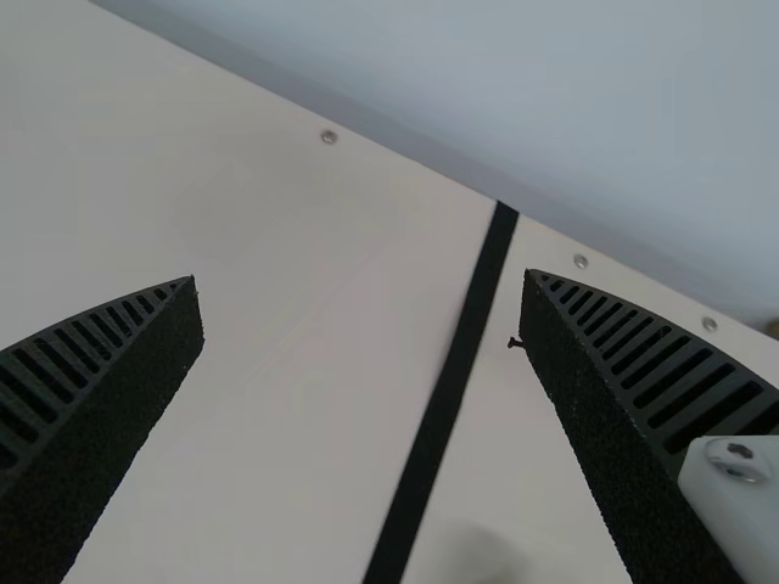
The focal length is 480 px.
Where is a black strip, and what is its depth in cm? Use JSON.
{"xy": [415, 487], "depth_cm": 33.0}
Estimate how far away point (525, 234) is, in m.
0.436
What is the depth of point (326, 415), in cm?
33.5
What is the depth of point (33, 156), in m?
0.356
